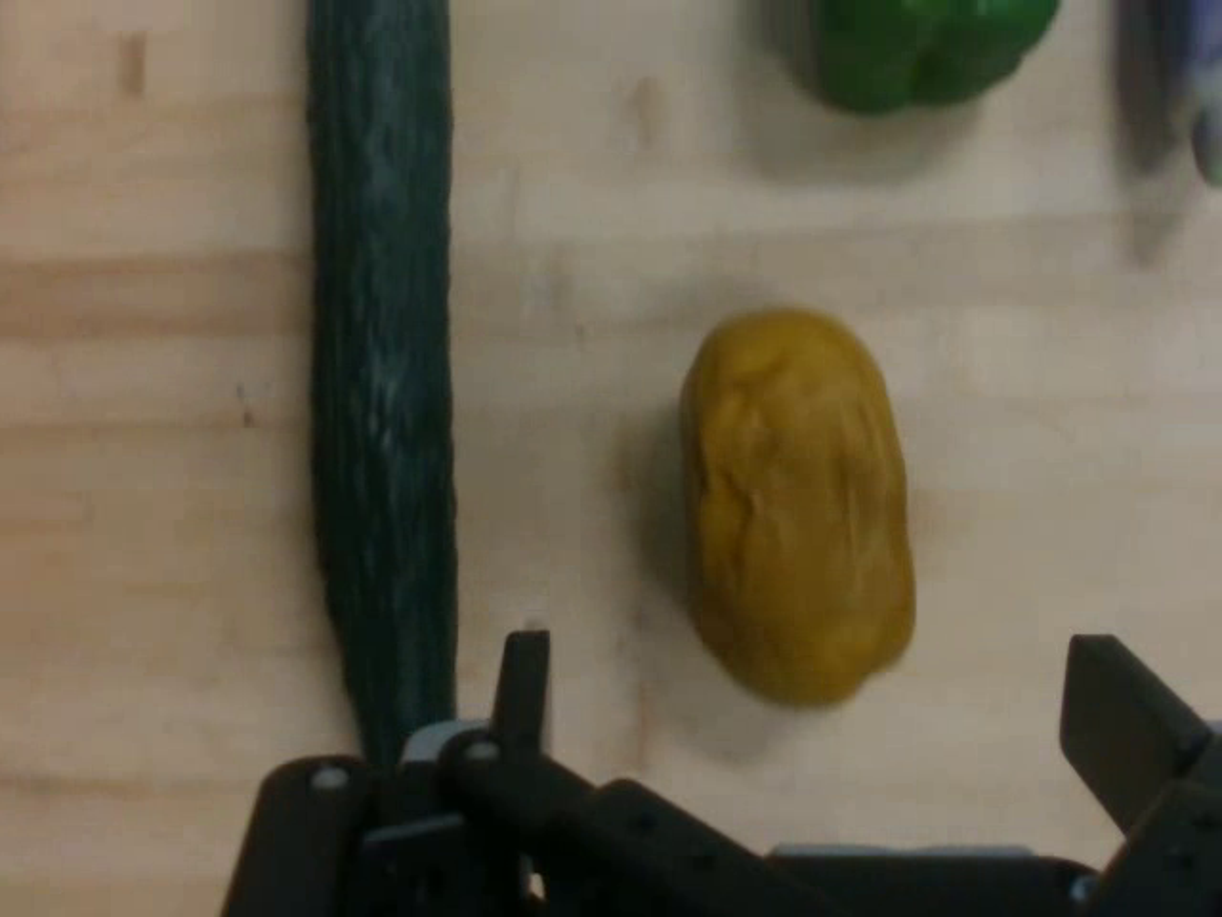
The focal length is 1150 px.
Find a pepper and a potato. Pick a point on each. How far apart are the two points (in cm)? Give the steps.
Pepper: at (919, 41), depth: about 28.0 cm
Potato: at (797, 507), depth: about 25.5 cm
Difference in the image plane: about 11.6 cm
Depth difference = 28.0 - 25.5 = 2.5 cm
Straight-line distance = sqrt(difference in the image plane^2 + depth difference^2) = sqrt(11.6^2 + 2.5^2) = 11.9 cm
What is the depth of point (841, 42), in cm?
28.8
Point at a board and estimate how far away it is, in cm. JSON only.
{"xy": [155, 480], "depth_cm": 31.8}
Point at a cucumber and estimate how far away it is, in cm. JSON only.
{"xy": [382, 362], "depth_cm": 28.1}
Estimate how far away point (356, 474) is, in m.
0.277
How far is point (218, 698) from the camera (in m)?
0.307
